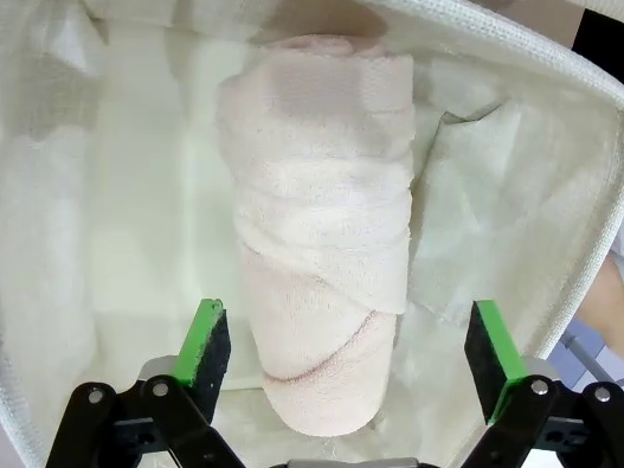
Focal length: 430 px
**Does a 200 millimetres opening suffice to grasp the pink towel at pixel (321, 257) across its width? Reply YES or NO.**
YES

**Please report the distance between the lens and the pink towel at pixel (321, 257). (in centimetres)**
About 16.2 centimetres.

